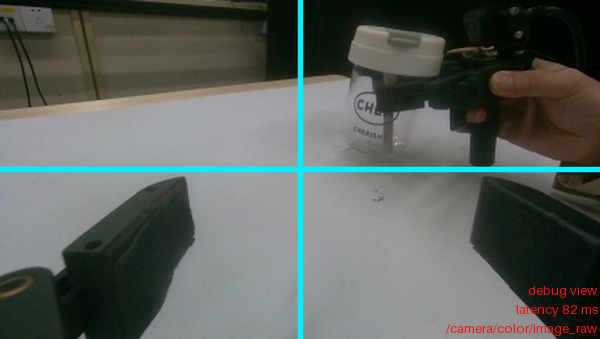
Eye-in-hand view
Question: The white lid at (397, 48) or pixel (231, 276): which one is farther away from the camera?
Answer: the white lid at (397, 48)

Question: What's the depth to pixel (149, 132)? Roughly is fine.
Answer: 335 mm

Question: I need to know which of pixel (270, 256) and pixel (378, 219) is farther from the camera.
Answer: pixel (378, 219)

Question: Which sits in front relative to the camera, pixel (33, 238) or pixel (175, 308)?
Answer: pixel (175, 308)

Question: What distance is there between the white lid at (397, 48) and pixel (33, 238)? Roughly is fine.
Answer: 291 mm

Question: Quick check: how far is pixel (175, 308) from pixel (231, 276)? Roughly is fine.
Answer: 34 mm

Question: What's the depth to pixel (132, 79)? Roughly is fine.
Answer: 1408 mm

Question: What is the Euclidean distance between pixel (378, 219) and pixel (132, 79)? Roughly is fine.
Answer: 1503 mm

